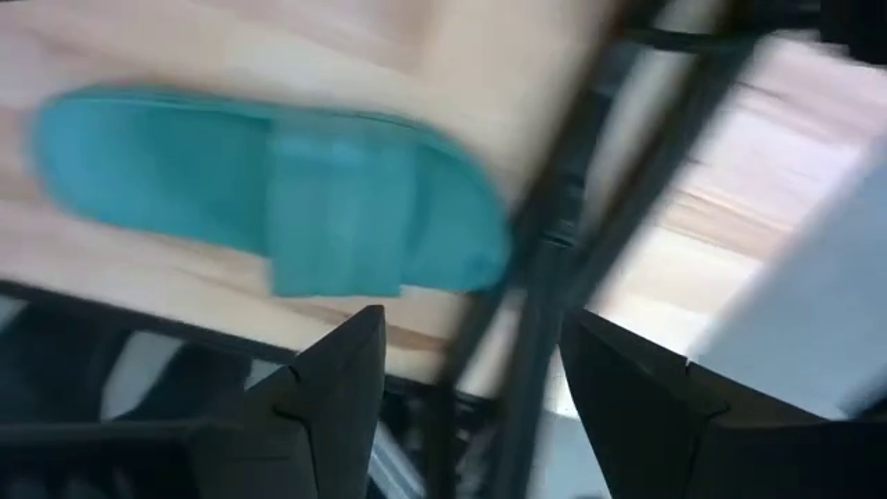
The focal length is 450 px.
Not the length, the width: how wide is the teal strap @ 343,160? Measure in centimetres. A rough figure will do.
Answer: around 7 centimetres
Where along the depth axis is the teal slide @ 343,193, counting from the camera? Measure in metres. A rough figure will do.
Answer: around 0.22 metres
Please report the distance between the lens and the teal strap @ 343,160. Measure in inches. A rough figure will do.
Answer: around 9 inches
